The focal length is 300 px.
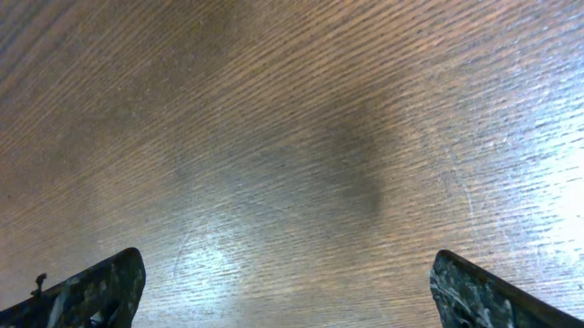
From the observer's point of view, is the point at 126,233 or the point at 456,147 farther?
the point at 126,233

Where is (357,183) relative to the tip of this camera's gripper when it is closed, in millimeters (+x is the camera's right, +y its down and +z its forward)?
(29, -26, 33)

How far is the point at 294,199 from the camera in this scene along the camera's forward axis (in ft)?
0.464

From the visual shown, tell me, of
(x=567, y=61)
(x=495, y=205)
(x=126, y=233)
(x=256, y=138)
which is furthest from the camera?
(x=126, y=233)

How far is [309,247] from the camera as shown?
0.483 feet

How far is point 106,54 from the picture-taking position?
0.500 feet

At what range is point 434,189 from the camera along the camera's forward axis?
117 mm

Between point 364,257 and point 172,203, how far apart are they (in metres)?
0.110

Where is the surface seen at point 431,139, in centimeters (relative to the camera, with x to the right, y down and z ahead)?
(5.4, -0.9, 11.2)

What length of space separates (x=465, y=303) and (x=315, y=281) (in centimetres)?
8.5

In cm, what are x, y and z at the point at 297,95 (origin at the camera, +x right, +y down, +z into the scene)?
(0.4, -2.8, 12.4)

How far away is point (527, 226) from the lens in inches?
4.33

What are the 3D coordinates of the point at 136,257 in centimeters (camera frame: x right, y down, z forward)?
(-4.7, 2.9, 9.0)

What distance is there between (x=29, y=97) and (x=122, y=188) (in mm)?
83

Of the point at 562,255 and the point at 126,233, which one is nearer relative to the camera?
the point at 562,255

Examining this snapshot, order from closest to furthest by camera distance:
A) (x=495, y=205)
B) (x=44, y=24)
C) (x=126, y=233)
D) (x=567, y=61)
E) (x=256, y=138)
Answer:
(x=567, y=61), (x=495, y=205), (x=256, y=138), (x=44, y=24), (x=126, y=233)

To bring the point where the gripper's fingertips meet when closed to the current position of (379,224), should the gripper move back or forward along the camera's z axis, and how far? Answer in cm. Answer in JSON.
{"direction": "forward", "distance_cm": 3.6}

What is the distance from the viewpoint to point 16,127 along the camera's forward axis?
19.9 centimetres

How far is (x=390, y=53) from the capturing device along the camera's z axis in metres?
0.107

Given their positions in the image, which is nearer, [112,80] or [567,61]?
[567,61]

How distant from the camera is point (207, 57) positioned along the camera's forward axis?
0.133m

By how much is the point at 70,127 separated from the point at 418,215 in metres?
0.201

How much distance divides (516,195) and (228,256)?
140 mm

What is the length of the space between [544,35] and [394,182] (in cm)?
6.7

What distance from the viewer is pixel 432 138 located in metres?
0.112

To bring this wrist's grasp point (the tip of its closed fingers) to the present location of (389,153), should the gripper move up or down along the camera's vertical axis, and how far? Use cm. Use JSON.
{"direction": "up", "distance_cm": 3.9}

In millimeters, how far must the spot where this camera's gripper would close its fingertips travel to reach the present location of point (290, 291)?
75
